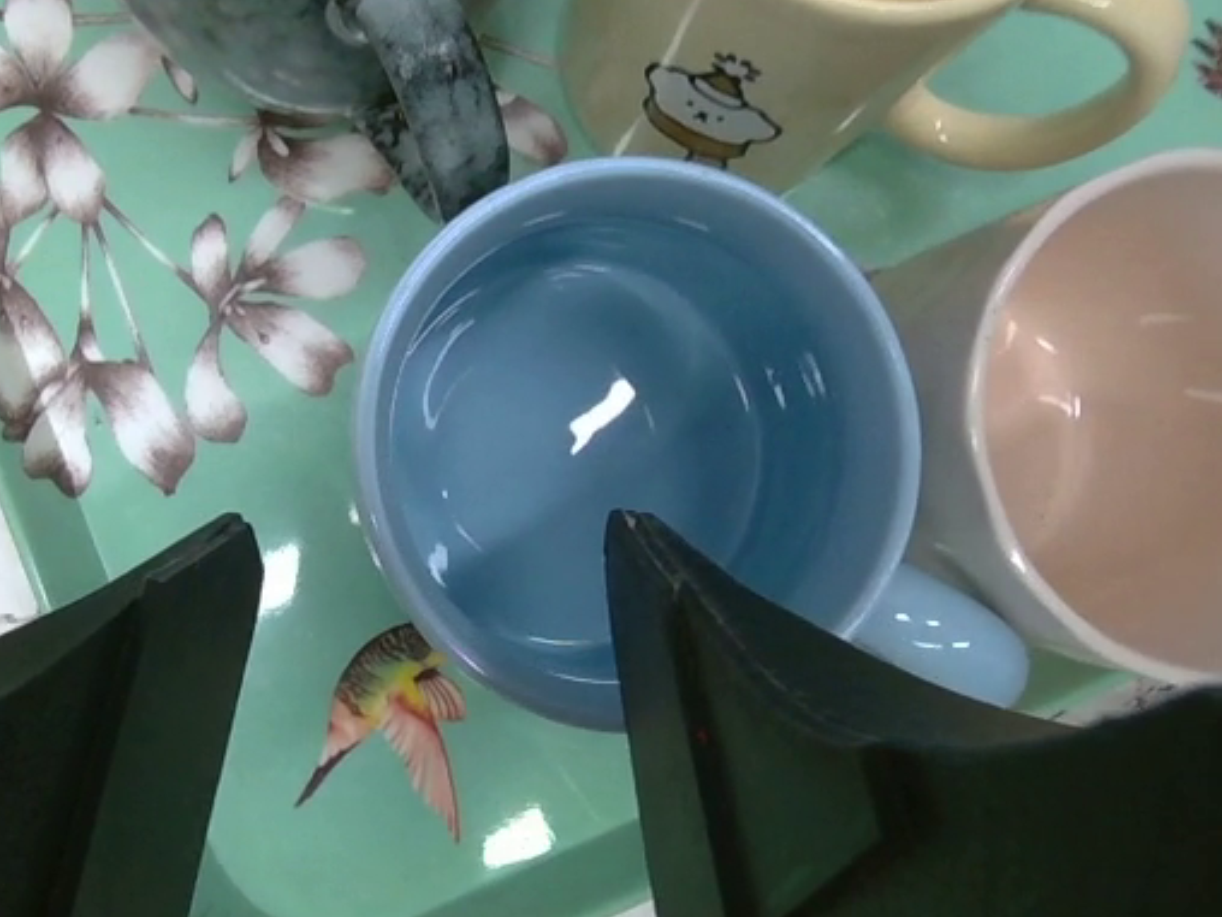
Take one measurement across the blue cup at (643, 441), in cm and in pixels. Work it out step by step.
Physical size ≈ 8.7 cm
Opposite edges: (357, 459), (917, 424)
Apparent size = sqrt((917 - 357)^2 + (459 - 424)^2) = 561 px
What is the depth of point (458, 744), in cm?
22.7
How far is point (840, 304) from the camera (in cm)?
15.3
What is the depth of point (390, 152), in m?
0.209
